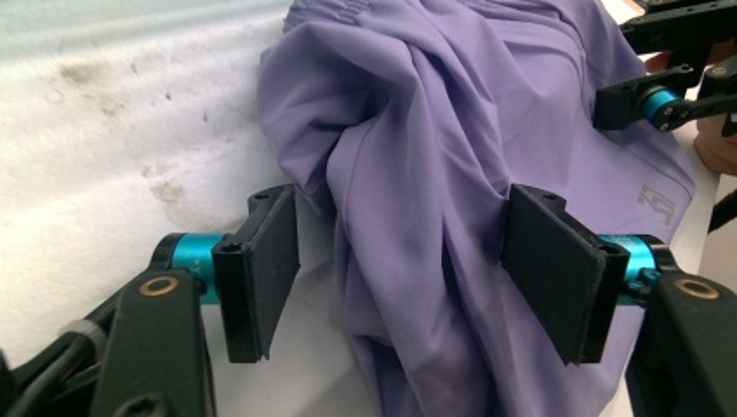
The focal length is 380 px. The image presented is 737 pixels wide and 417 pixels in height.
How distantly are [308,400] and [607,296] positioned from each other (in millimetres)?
72

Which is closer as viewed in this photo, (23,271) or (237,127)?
(23,271)

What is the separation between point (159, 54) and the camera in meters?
0.14

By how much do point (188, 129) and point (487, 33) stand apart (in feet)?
0.32

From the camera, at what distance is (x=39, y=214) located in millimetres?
94

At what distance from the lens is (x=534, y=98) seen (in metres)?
0.12

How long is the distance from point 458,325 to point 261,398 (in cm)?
5.1

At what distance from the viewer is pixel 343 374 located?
0.10 metres

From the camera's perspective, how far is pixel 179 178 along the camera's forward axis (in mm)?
113

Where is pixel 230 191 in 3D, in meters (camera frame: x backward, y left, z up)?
(-0.117, 0.043, 0.005)

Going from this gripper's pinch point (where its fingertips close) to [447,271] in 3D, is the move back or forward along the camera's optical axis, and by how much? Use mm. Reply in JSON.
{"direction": "back", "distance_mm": 23}

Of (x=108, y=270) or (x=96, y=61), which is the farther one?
(x=96, y=61)

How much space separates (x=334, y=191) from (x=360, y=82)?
1.25 inches

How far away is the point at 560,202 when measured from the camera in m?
0.08

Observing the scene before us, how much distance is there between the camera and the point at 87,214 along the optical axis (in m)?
0.10

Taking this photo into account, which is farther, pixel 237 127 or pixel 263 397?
pixel 237 127

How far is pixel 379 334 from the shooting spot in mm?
96

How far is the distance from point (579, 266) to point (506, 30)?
116 millimetres

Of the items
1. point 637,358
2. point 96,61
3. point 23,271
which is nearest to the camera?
point 637,358

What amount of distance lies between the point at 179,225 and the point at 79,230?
0.02 metres

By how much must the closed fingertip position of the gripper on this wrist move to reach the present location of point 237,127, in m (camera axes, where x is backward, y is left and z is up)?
(-0.017, 0.055, 0.035)

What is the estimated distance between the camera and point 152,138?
0.12 meters

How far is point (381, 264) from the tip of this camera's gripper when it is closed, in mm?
31

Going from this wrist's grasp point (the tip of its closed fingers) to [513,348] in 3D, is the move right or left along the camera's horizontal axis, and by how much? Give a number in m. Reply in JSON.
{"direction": "right", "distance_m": 0.022}

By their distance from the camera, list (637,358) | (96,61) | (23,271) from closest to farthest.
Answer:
(637,358), (23,271), (96,61)

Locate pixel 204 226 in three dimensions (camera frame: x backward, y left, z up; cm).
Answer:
(-10.8, 4.7, -0.5)

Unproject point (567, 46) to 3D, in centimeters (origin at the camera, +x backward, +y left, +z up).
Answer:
(-15.7, -8.3, 6.8)
